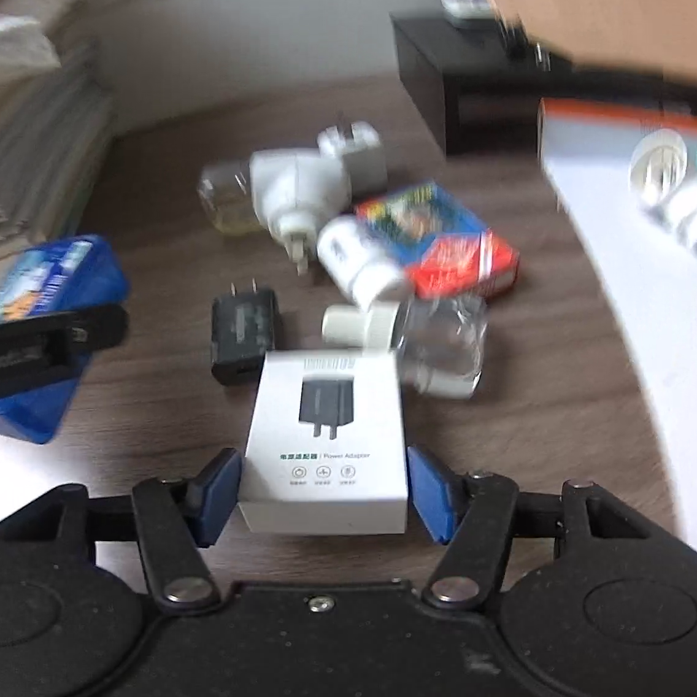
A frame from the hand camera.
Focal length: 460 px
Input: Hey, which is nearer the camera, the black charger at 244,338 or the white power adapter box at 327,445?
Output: white power adapter box
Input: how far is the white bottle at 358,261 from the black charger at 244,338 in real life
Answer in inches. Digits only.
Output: 2.7
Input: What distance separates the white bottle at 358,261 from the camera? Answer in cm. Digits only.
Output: 22.7
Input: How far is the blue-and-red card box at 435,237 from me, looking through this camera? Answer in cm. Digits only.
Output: 24.5
